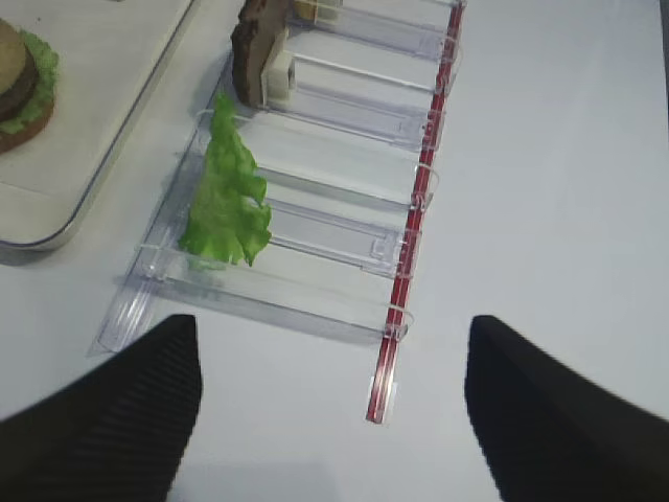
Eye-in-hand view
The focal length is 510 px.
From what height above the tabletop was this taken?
33.5cm
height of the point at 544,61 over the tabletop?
0.0cm
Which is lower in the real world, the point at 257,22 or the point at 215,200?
The point at 215,200
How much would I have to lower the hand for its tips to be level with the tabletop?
21.4cm
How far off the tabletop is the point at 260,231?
6.9cm
